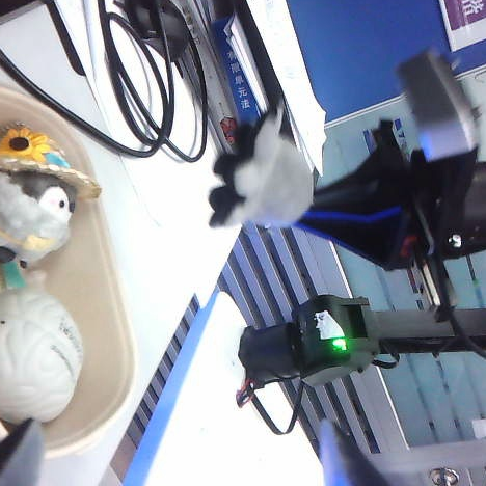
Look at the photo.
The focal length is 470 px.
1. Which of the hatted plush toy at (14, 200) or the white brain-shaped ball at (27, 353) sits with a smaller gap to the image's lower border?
the white brain-shaped ball
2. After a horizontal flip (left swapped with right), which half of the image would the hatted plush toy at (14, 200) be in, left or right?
right
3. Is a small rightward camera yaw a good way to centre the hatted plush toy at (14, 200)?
no
